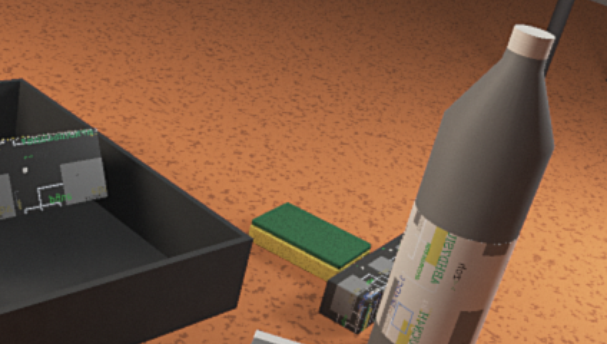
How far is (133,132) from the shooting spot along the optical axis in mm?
1099

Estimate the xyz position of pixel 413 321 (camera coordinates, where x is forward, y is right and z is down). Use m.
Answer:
(0.716, 0.090, 0.123)

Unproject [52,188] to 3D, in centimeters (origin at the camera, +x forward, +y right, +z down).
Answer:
(78.3, -22.8, 1.5)

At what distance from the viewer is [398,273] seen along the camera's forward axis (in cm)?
72.5

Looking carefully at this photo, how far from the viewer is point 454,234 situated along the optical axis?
679 mm

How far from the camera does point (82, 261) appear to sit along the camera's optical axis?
798 mm

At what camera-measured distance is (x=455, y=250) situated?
2.238ft

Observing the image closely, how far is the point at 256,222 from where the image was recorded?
903 millimetres

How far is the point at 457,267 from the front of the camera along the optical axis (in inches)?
27.05

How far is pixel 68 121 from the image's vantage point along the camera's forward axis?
0.916 meters
